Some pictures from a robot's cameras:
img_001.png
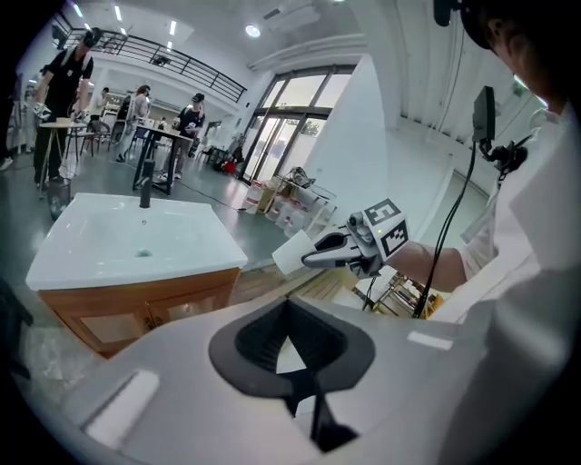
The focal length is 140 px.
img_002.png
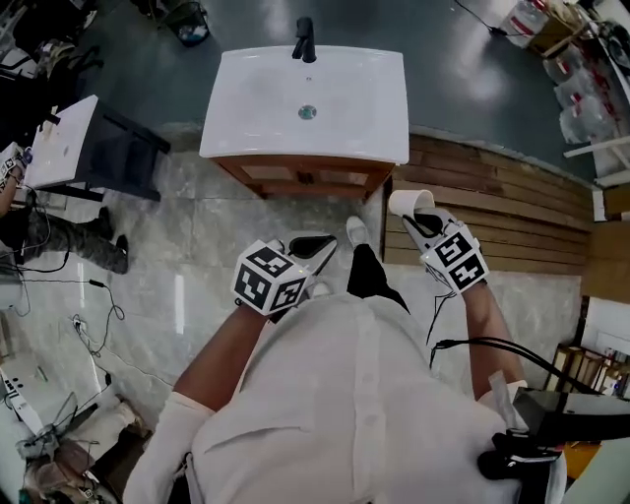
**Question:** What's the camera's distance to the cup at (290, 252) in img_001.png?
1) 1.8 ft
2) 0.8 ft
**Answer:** 2) 0.8 ft

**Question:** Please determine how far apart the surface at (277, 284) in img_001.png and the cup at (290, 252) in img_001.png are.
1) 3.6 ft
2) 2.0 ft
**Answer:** 1) 3.6 ft

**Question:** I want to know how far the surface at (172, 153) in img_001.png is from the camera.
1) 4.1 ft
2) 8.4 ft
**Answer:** 1) 4.1 ft

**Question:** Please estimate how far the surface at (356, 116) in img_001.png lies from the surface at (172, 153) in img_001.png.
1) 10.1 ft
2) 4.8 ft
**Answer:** 1) 10.1 ft

